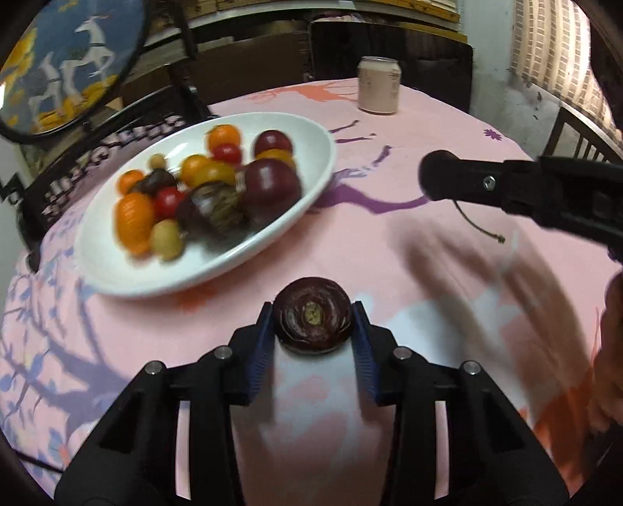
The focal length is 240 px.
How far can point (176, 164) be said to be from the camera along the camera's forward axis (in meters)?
0.24

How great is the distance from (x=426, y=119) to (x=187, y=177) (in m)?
0.34

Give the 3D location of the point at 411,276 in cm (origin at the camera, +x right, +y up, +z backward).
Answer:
(6.2, -1.8, -13.9)

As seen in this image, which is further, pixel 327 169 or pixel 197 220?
pixel 327 169

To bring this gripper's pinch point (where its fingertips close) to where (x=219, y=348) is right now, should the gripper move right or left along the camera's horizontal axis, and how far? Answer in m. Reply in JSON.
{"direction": "left", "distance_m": 0.034}

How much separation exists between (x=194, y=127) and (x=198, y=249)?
0.677ft

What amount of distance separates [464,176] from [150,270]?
0.20 m

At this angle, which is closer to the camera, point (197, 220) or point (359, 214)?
point (197, 220)

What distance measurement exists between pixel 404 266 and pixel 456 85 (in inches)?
66.31

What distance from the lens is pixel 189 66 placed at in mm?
266

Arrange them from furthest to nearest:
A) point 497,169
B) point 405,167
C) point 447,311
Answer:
1. point 405,167
2. point 447,311
3. point 497,169

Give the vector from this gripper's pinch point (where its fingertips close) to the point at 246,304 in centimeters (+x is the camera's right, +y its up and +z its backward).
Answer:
(-3.8, 0.1, -0.4)

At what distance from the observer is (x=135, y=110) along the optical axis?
0.815ft

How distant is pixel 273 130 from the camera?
18.9 centimetres

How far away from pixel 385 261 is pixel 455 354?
0.241 ft

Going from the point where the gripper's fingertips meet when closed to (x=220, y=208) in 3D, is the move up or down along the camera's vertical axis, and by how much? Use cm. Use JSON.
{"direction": "up", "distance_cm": 5.7}

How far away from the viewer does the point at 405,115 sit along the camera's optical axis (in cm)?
31.2

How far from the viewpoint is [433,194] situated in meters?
0.10

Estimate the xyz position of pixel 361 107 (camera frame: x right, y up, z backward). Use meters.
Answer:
(0.079, 0.221, -0.327)

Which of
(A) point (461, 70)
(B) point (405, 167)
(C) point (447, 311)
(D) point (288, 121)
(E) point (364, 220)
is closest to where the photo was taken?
(C) point (447, 311)

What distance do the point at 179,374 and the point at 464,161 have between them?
0.14 m

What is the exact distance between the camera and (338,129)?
273mm

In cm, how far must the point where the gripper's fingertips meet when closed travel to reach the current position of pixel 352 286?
2.9

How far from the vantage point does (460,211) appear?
0.558ft

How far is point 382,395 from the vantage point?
0.06m

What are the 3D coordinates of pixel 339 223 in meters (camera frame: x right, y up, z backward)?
(0.020, 0.017, -0.172)

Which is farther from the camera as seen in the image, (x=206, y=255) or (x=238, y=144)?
(x=238, y=144)
